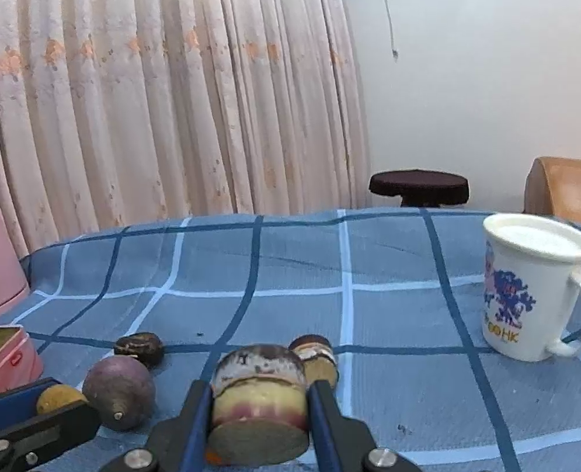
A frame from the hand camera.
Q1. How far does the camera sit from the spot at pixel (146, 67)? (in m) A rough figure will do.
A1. 1.24

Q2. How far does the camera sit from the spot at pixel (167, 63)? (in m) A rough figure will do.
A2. 1.32

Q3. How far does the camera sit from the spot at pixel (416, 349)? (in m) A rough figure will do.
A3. 0.26

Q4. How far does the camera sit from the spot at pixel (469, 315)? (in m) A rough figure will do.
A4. 0.30

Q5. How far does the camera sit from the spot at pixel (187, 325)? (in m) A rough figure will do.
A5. 0.33

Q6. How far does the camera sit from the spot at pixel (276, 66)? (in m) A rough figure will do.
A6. 1.82

